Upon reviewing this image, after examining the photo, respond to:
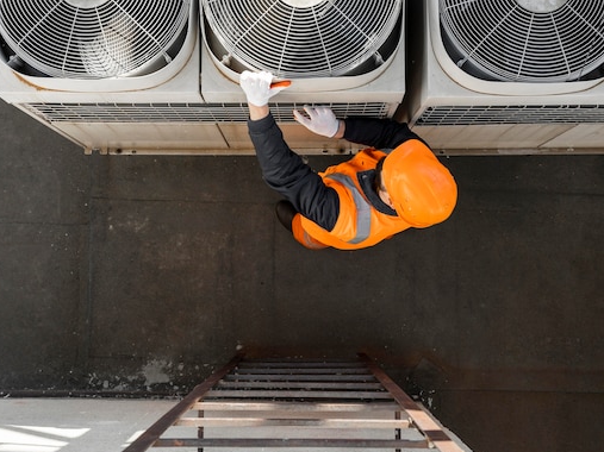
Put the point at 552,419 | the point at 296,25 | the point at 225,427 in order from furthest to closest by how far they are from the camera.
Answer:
the point at 552,419, the point at 225,427, the point at 296,25

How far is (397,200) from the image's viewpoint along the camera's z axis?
220cm

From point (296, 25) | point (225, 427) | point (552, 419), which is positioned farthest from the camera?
point (552, 419)

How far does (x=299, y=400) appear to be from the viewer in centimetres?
260

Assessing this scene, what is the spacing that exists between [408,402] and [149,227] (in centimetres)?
202

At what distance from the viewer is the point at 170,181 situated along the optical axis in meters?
3.73

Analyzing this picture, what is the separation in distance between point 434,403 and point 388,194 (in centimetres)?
199

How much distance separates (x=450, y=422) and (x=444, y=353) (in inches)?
17.1

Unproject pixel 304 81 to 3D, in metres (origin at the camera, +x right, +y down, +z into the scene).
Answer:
(0.01, -0.54, 2.24)

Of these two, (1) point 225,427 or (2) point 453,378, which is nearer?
(1) point 225,427

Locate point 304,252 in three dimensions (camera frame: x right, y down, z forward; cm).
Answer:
(2, 17, 371)

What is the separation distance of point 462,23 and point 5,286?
10.1ft

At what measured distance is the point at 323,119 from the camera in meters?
2.45

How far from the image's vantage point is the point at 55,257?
12.3 feet

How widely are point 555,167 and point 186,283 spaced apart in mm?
2437

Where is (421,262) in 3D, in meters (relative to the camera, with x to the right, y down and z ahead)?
(0.74, 0.23, 3.72)

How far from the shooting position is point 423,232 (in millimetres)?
3720

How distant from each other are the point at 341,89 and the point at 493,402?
240 centimetres

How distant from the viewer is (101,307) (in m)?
3.73

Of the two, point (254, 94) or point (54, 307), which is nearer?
point (254, 94)

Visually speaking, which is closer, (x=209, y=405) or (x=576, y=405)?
(x=209, y=405)

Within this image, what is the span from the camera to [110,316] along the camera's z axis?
3732 mm

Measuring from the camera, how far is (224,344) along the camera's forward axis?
3.73 m
